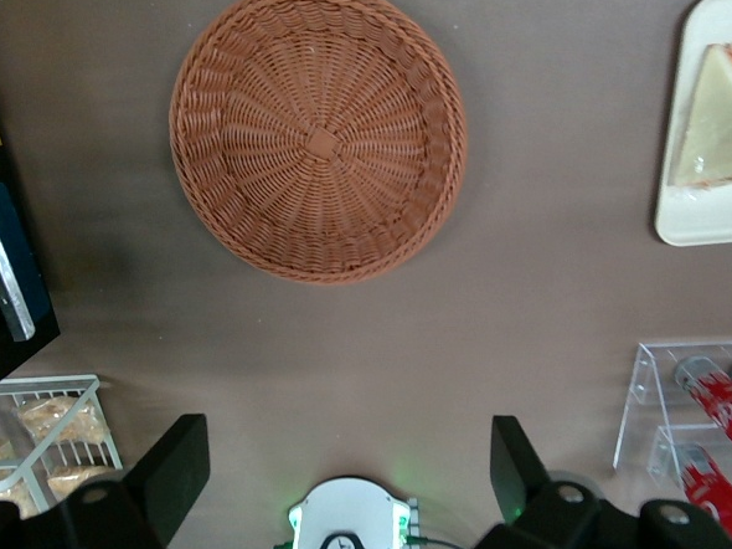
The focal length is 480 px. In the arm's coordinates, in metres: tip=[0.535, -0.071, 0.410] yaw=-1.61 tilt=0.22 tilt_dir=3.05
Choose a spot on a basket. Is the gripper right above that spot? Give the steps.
Basket: pixel (318, 124)
Spot straight below the gripper: (379, 180)
Gap right in the image: about -0.062 m
Gap up in the image: about 0.061 m
Image right, in the arm's axes = (cos(yaw), sin(yaw)) = (cos(-1.61), sin(-1.61)) = (-0.039, -0.999)
Image up, in the arm's axes = (-sin(yaw), cos(yaw)) = (0.999, -0.039)
Move = gap right * image right + gap up * image up = -0.062 * (-0.039, -0.999) + 0.061 * (0.999, -0.039) = (0.063, 0.060) m
Goal = tip + move = (0.535, -0.071) + (0.063, 0.060) = (0.598, -0.011) m
Length of the move = sqrt(0.063^2 + 0.060^2) = 0.087 m
Lined up (within 0.02 m)? 0.087 >= 0.02, so no
